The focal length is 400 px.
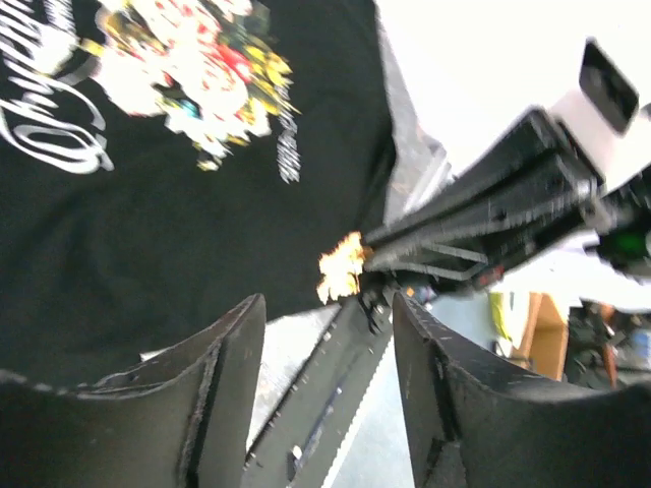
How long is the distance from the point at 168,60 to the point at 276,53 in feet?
0.45

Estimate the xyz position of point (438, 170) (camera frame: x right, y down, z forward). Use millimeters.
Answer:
(201, -142, 743)

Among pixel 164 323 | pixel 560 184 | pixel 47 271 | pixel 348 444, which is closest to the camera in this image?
pixel 560 184

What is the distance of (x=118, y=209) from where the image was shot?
288 mm

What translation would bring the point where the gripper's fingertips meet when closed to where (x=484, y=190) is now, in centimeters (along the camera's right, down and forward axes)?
(9.1, -5.1, 8.1)

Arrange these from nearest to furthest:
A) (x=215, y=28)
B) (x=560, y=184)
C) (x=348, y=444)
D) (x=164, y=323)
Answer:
(x=560, y=184)
(x=164, y=323)
(x=215, y=28)
(x=348, y=444)

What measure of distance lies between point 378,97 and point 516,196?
40.9 cm

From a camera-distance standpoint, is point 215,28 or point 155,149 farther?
point 215,28

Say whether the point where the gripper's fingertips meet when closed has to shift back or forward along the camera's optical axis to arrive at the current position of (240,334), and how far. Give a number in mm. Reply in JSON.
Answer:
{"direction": "back", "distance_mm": 48}

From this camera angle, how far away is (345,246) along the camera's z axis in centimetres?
24.0

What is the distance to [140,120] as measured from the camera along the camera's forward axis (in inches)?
12.15

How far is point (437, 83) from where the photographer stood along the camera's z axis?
0.69m

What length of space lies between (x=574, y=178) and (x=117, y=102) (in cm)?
30.9

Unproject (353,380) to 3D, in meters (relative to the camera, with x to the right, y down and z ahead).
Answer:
(0.028, 0.170, 0.502)

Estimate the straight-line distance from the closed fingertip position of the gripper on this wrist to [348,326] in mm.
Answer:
363

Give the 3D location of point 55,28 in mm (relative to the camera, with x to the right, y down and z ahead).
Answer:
(-186, -147, 266)

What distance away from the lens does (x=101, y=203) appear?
0.28 m

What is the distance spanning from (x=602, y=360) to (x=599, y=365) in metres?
0.39

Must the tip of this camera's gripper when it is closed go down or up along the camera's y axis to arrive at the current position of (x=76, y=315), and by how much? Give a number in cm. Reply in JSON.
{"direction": "down", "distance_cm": 2.8}

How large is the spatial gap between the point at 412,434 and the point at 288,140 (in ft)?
1.23

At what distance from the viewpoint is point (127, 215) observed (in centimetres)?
29.3

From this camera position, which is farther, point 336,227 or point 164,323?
point 336,227

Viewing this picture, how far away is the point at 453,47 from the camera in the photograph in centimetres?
63.6

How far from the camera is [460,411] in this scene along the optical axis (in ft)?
0.21

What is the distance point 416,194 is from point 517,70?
24.5cm

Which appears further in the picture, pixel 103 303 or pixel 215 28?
pixel 215 28

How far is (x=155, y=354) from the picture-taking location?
0.30 m
